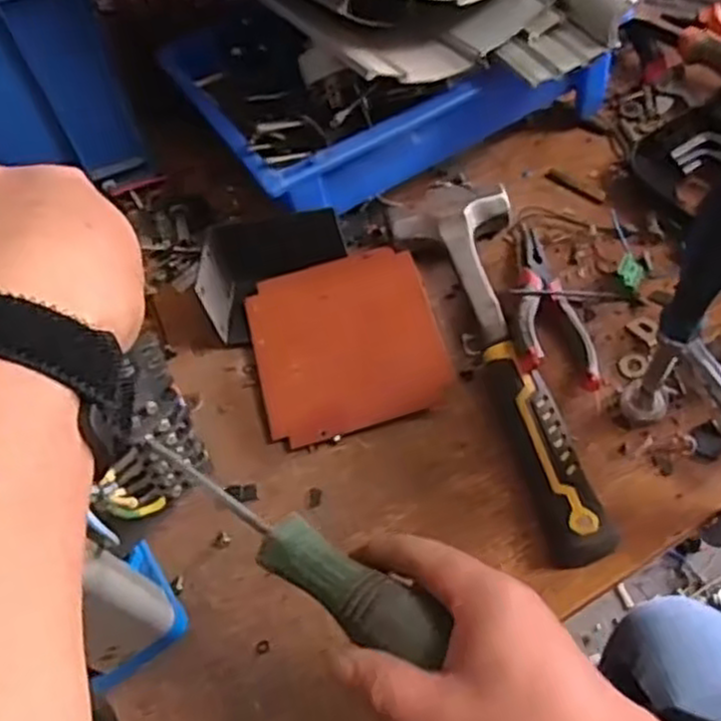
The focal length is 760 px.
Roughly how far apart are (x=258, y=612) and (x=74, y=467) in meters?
0.260

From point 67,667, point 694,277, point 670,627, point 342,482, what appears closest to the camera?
point 67,667

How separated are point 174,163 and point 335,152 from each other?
0.227 metres

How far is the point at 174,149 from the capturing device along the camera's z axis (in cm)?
70.9

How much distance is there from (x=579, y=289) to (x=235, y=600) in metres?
0.317

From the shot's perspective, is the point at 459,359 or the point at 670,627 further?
the point at 670,627

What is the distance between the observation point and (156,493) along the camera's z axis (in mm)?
394

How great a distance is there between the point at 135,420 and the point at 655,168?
1.425ft

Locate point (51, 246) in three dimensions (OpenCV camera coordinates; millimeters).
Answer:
(-89, -31, 234)

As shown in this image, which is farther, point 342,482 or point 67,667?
point 342,482

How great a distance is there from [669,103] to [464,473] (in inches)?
15.00

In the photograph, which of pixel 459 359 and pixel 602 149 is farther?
pixel 602 149

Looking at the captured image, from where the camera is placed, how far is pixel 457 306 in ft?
1.806

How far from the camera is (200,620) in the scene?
43.3cm

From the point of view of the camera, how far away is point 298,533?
0.319 m

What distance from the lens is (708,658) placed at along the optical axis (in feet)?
1.810

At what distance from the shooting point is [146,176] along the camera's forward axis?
0.686m

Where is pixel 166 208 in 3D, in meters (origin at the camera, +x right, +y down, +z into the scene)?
(-0.150, -0.116, 0.630)

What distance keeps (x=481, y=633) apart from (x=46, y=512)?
154mm

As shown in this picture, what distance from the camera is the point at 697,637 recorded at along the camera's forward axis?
576 mm

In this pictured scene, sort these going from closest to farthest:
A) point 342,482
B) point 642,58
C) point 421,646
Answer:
point 421,646
point 342,482
point 642,58

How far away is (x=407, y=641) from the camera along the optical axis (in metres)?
0.283

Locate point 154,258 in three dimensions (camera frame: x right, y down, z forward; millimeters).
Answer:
(-160, -77, 628)
